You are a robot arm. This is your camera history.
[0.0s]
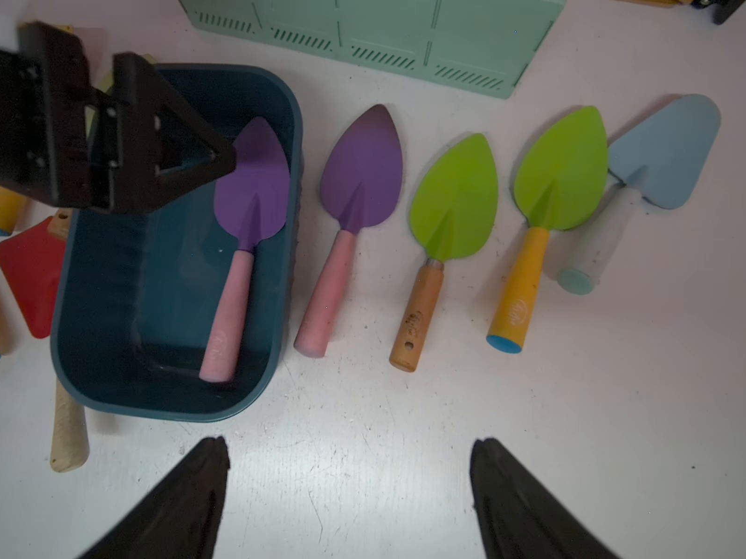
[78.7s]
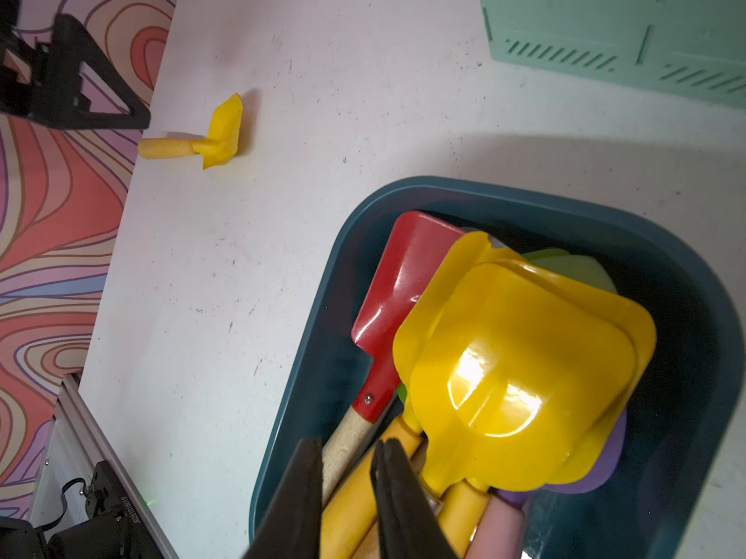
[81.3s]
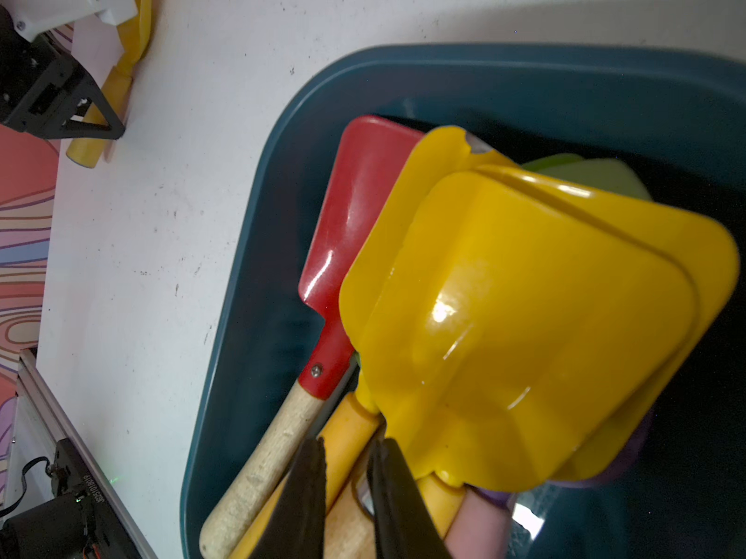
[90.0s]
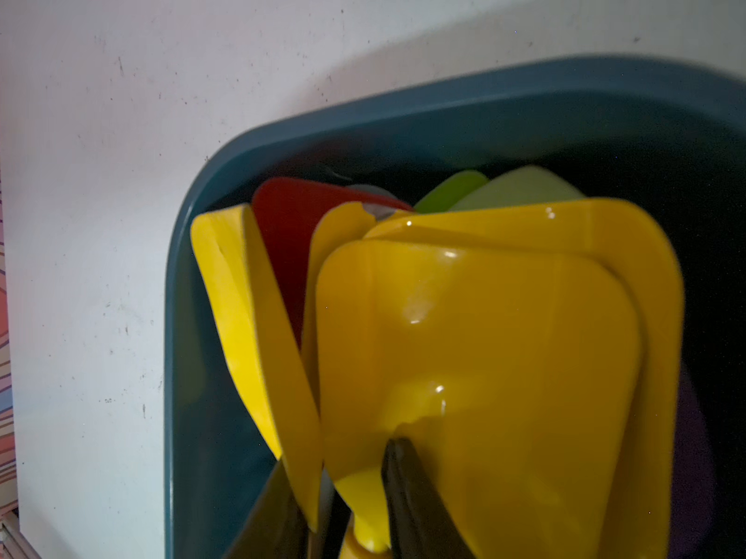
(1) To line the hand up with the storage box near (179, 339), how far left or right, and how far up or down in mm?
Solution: 69 mm left and 14 mm up
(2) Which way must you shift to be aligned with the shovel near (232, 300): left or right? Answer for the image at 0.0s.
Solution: left
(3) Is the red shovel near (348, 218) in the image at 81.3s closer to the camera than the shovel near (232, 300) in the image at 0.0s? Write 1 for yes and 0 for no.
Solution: 1
